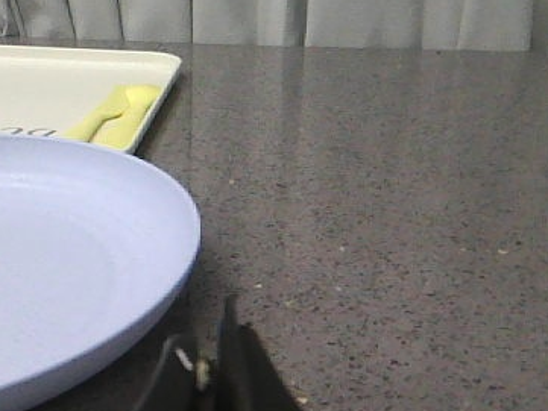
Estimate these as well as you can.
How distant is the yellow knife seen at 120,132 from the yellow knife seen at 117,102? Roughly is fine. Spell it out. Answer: seven centimetres
